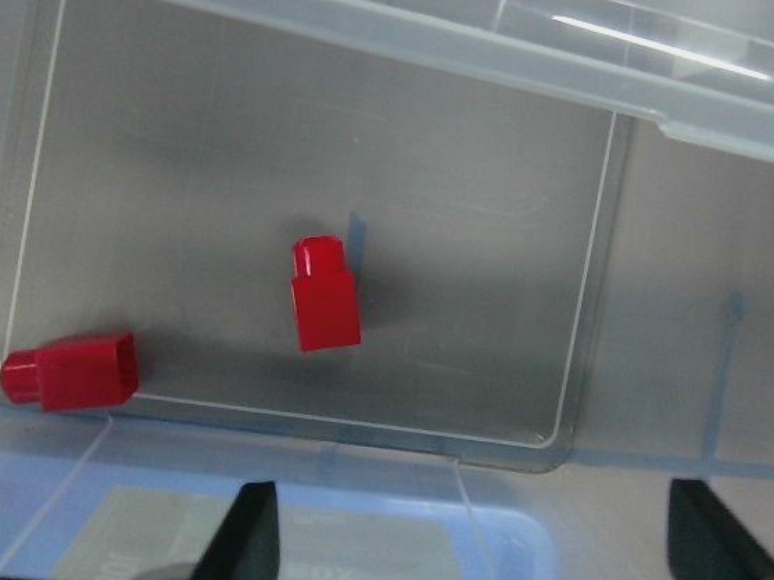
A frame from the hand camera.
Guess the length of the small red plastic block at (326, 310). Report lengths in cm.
About 6 cm.
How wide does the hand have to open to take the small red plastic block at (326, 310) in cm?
About 3 cm.
